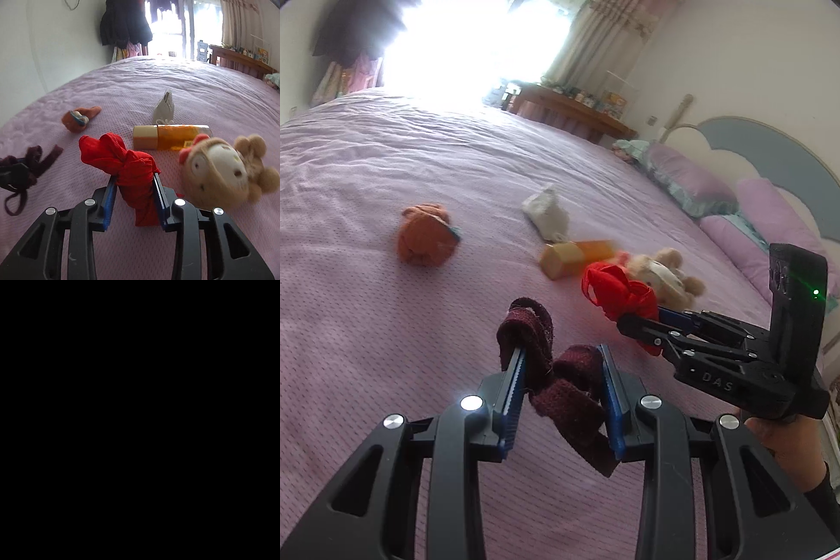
Q: Is the white crumpled bag at pixel (165, 106) more in the foreground than the orange bottle at pixel (173, 136)? (Y/N)
A: N
Q: What distance separates the purple bedspread at pixel (198, 90) from the camera? Report lengths in centimetres.
A: 37.9 cm
Q: What's the camera's distance to the orange cloth ball at pixel (77, 119)? Report lengths in centimetres.
A: 20.5 cm
Q: what is distance of the strip at pixel (36, 159) to the camera
Report lengths in centimetres.
A: 11.2 cm
Q: Could you estimate how much farther the surface at (37, 118) is from the camera than the red cloth at pixel (124, 161)? Report lengths in centimetres.
A: 19.1 cm
